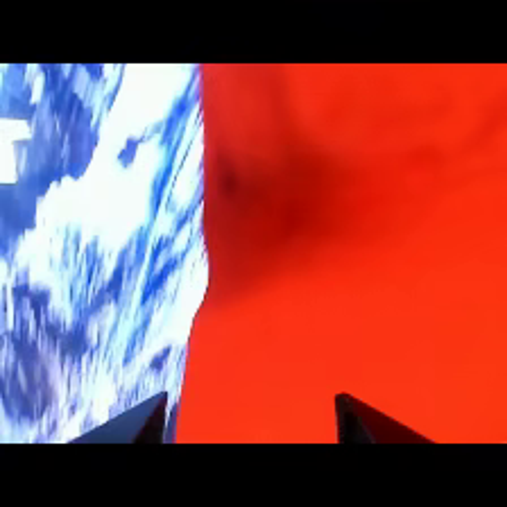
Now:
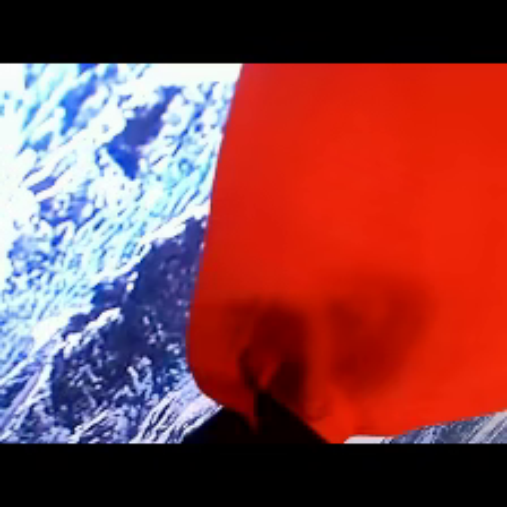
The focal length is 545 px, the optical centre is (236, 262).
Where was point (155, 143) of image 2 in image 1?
[149, 337]
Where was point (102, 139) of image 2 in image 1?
[125, 340]
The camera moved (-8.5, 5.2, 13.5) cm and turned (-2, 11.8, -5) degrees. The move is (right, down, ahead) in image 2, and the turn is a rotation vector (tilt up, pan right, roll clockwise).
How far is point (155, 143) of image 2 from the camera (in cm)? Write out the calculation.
Match in image 1: (149, 337)
Lens distortion: small
Corrected for the turn = (149, 337) rotated by (2, -11.8, 5) degrees = (23, 308)
Disparity in y = 308 - 143 = 165 px
Pixels from centre = 308 - 262 = 46 px
Depth = (focal length × move down - pixels from centre × move ahead) / disparity = (545 × 5.2 - 46 × 13.5) / 165 = (2834 - 621) / 165 = 2213 / 165 = 13.4 cm
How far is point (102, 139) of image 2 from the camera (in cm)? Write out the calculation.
Match in image 1: (125, 340)
Lens distortion: small
Corrected for the turn = (125, 340) rotated by (2, -11.8, 5) degrees = (-4, 310)
Disparity in y = 310 - 139 = 171 px
Pixels from centre = 310 - 262 = 48 px
Depth = (focal length × move down - pixels from centre × move ahead) / disparity = (545 × 5.2 - 48 × 13.5) / 171 = (2834 - 648) / 171 = 2186 / 171 = 12.8 cm
